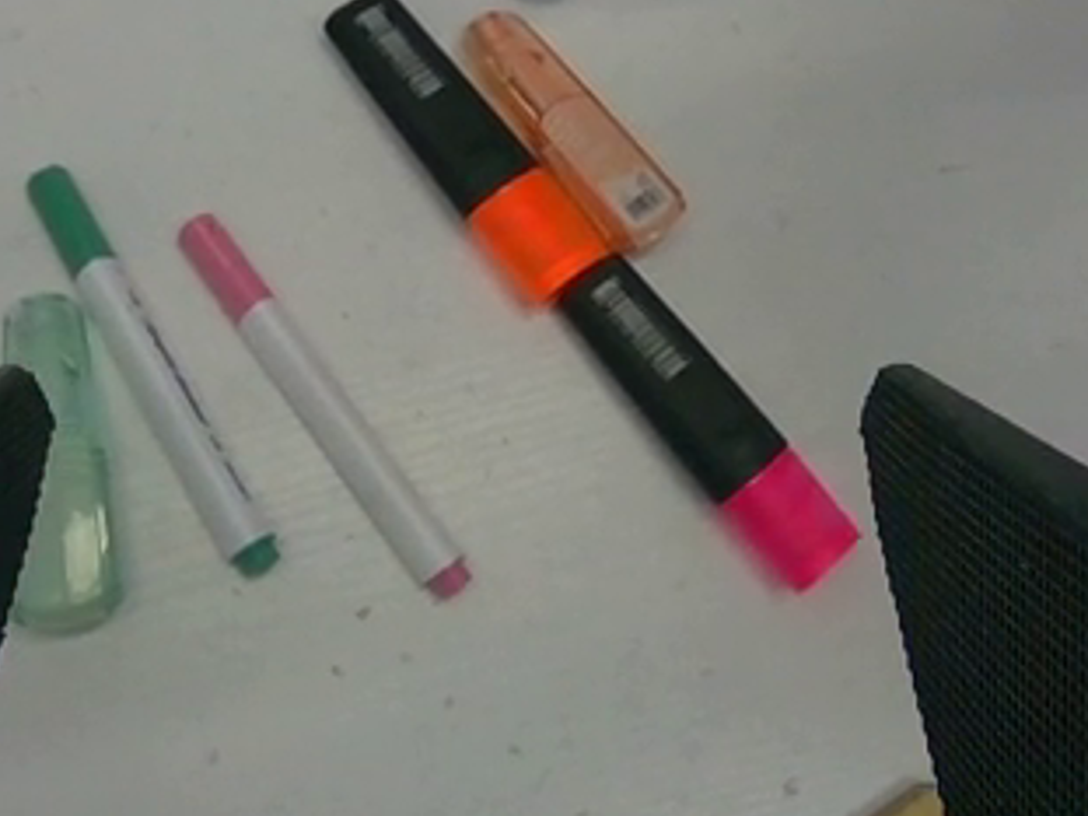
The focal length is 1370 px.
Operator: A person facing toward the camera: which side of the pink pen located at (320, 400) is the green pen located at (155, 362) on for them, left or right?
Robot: right
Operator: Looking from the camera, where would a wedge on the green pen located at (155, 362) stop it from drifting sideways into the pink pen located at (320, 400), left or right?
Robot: right
